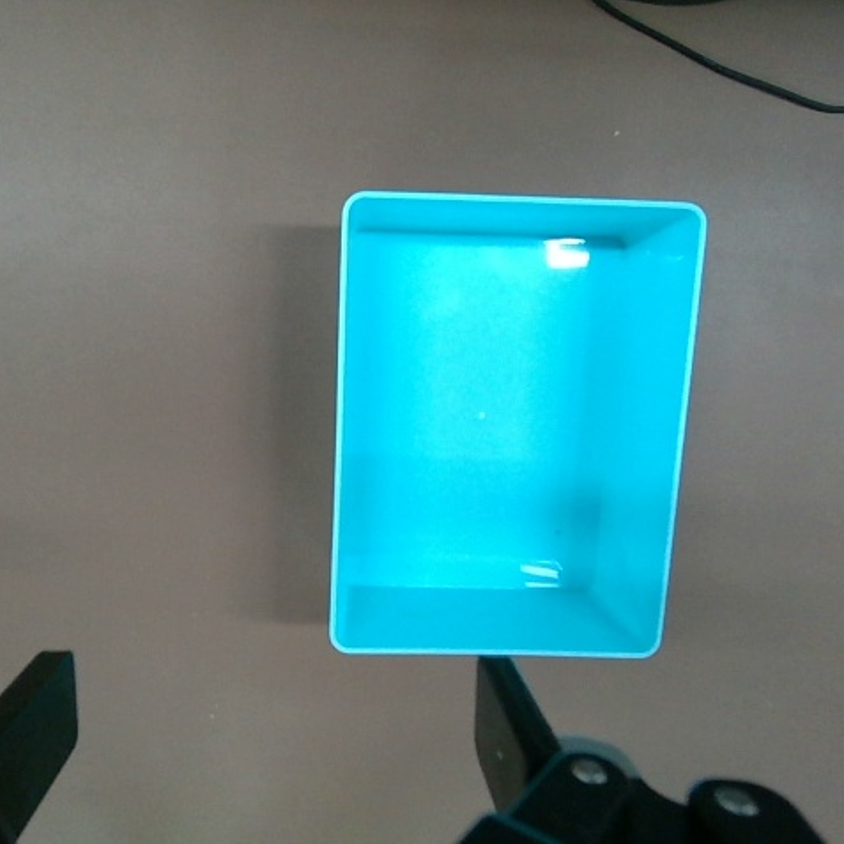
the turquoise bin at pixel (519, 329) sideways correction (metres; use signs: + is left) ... -0.167
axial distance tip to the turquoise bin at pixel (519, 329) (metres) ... 0.391
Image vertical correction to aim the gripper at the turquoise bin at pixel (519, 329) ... up
